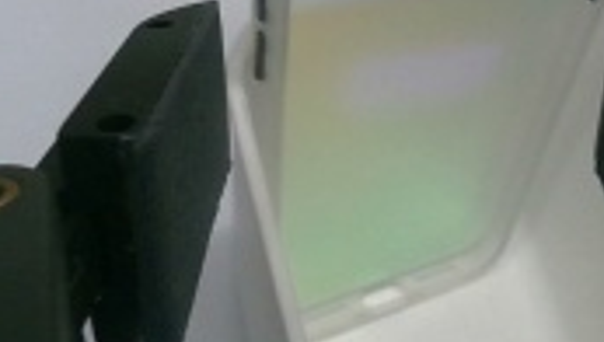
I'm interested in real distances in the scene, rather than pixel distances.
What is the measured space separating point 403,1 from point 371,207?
0.066 metres

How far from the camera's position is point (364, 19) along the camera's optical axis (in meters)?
0.149

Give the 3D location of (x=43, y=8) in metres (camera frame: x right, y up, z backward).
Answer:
(-0.081, 0.052, -0.245)

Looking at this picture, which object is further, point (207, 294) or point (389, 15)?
point (207, 294)

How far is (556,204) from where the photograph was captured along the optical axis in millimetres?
206

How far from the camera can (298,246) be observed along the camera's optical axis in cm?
19.9

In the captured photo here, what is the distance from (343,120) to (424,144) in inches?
1.01

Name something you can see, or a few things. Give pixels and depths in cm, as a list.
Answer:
- translucent phone case (448, 40): 16.0 cm

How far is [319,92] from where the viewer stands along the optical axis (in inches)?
6.39

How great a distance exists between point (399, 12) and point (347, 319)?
0.097m

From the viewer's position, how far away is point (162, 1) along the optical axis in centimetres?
25.2

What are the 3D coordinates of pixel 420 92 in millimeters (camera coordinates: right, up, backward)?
(27, 18, -171)

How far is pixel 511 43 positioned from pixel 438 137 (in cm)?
3.1

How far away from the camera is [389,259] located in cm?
21.3

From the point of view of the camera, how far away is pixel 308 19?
0.145 meters

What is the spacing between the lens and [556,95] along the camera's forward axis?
0.604ft
